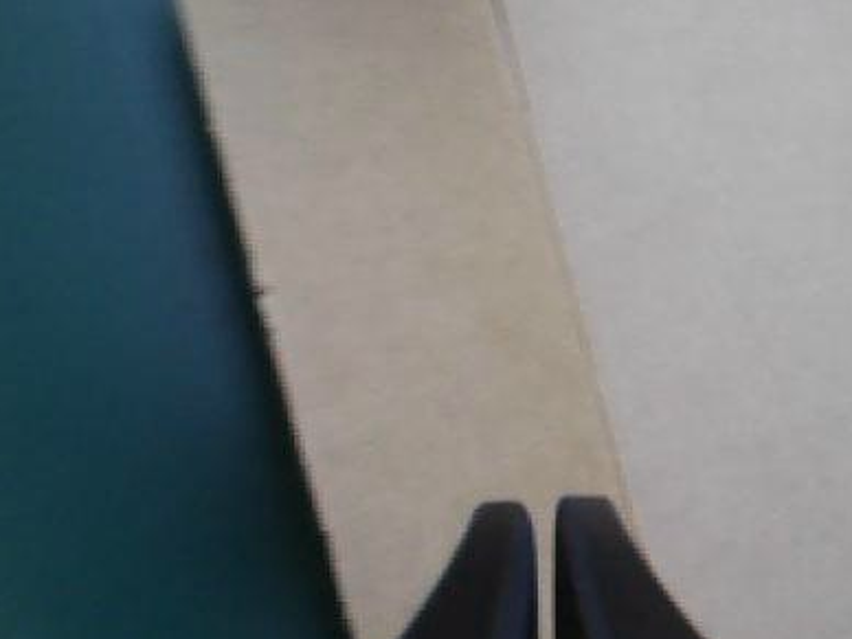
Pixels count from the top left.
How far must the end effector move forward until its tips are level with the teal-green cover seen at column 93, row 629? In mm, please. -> 111 mm.
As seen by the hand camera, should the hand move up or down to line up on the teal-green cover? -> Down.
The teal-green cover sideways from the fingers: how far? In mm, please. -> Left by 103 mm.
